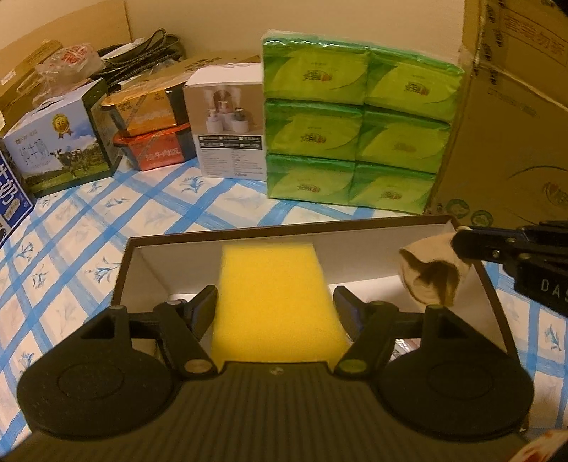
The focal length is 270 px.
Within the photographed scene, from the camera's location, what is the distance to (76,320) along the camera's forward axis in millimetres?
282

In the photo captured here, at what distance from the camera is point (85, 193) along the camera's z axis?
1.538ft

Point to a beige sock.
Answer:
(428, 275)

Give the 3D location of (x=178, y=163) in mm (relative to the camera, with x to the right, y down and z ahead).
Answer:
(-201, -128, 510)

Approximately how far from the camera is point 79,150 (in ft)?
1.43

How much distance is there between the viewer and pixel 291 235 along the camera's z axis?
0.24 metres

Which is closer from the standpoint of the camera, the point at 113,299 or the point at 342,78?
the point at 113,299

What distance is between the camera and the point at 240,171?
455 mm

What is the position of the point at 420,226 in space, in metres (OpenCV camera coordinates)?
(0.150, 0.002, 0.246)

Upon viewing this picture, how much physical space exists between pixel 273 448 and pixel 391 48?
1.218 ft

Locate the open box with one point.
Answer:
(355,225)

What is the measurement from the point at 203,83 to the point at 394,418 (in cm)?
41.6

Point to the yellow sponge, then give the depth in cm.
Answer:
[272,302], 13.5 cm

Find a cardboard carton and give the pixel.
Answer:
[508,117]

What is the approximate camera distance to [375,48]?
25.1 cm

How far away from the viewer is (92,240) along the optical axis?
0.38m

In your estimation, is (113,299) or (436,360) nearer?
(436,360)

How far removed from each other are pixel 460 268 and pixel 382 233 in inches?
3.66

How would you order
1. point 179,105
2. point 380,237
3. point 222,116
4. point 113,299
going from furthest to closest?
point 179,105 > point 222,116 > point 380,237 > point 113,299

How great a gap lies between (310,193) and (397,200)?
140 mm

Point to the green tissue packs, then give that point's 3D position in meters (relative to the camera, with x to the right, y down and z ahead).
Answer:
[359, 124], at (0.109, -0.132, 0.320)

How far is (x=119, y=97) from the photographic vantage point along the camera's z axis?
0.39m
